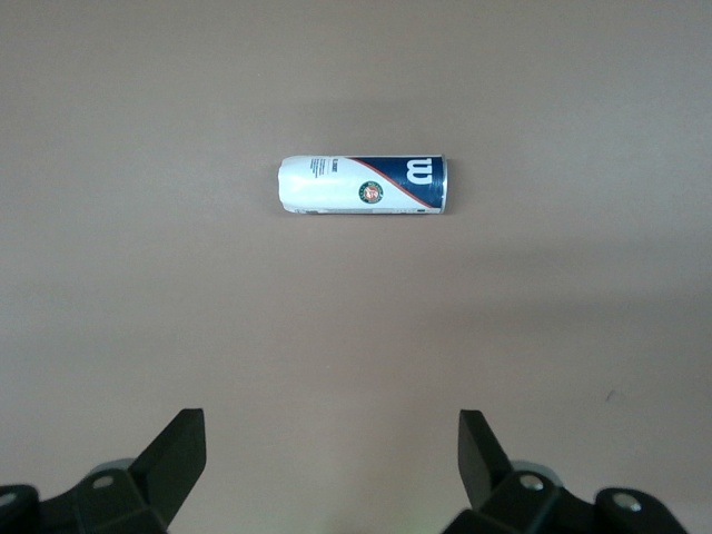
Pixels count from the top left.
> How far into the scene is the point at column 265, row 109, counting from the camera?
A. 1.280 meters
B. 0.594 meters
B
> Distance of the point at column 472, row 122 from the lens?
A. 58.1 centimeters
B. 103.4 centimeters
A
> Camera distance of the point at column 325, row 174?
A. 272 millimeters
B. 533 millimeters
B
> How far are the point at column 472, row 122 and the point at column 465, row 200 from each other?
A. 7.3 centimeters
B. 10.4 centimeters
B
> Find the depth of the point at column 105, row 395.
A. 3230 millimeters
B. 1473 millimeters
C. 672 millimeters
C
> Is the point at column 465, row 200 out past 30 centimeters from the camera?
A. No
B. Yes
B
